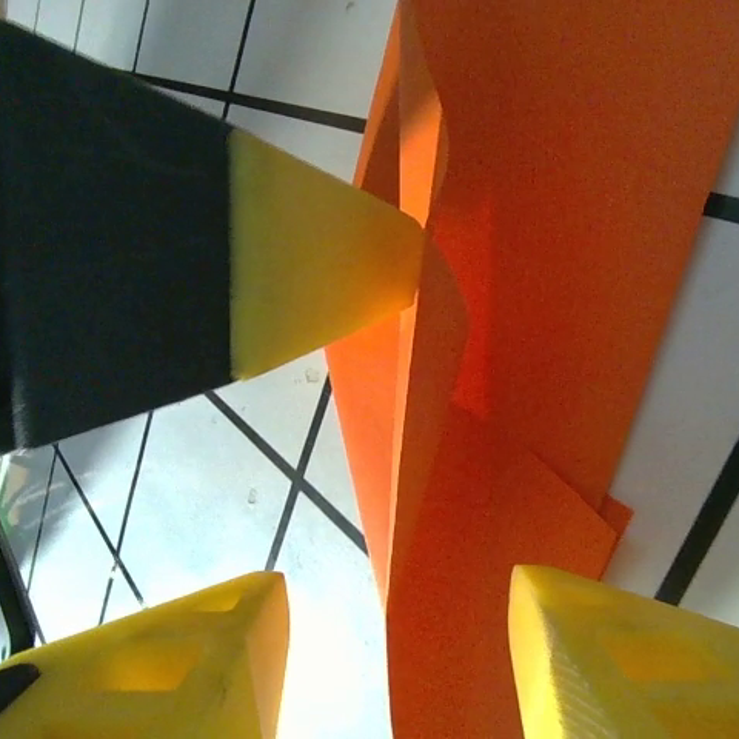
Q: Is the bright orange paper located at [553, 131] at a distance of less than 20 centimeters from the tips of the gripper fingers?
1: No 2: Yes
A: 2: Yes
